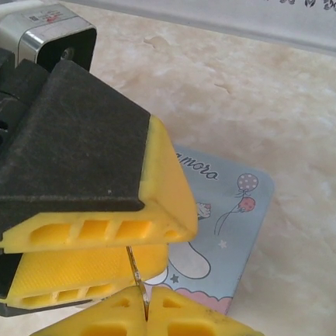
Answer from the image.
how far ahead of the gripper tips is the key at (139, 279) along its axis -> 20 millimetres
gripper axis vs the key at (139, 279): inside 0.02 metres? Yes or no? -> yes
